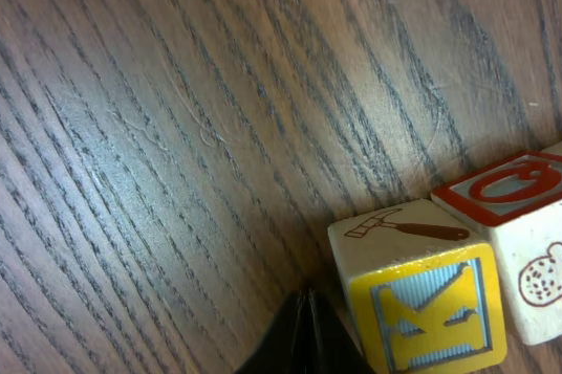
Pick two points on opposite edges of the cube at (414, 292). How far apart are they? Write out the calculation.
Actual size: about 3.0 cm
Edges: (351, 310), (496, 271)
Apparent size = sqrt((496 - 351)^2 + (310 - 271)^2) = 150 px
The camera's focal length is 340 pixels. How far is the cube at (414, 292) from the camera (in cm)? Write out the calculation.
Distance = focal length * actual size / apparent size = 340 * 3.0 / 150 = 6.8 cm
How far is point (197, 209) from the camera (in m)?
0.093
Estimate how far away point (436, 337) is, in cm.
7.1
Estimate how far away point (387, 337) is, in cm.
7.0
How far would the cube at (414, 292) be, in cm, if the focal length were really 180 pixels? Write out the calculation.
Distance = focal length * actual size / apparent size = 180 * 3.0 / 150 = 3.6 cm
